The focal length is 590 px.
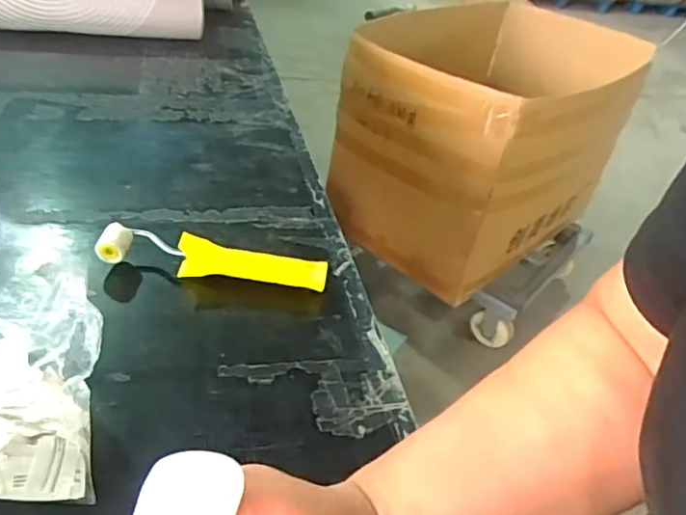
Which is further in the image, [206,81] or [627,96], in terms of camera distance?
[627,96]

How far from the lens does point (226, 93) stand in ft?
2.921

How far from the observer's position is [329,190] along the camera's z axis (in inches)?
73.61

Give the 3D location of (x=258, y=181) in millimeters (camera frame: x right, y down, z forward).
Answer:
(-98, -88, 677)

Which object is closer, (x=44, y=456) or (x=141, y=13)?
(x=44, y=456)

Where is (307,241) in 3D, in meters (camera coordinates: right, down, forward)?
(-0.036, -0.016, 0.596)

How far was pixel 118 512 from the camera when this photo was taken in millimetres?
343

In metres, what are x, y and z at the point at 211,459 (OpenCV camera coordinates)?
(-0.058, 0.089, 0.256)

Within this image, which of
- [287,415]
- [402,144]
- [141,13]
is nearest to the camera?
[287,415]

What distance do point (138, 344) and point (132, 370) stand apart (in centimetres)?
2.5

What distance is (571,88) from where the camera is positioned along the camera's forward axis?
216.2 centimetres

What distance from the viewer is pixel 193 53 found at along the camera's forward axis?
102.0 cm

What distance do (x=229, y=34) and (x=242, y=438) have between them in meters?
0.950

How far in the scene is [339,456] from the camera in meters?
0.401

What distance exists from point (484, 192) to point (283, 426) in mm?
1159

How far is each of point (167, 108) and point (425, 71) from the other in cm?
72.9

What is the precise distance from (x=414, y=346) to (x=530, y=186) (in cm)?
64.4

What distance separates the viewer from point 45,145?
0.698m

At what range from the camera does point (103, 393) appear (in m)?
0.408

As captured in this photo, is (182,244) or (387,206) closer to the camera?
(182,244)

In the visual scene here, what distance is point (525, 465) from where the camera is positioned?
1.002 feet

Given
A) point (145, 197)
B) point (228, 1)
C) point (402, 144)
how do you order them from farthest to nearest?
point (402, 144)
point (228, 1)
point (145, 197)

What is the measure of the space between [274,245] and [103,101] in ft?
1.343
